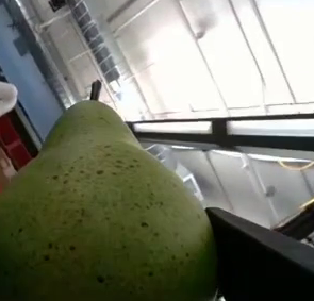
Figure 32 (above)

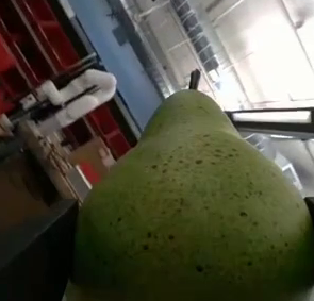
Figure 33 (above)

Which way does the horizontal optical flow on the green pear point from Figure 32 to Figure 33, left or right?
right
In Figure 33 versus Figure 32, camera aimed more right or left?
left
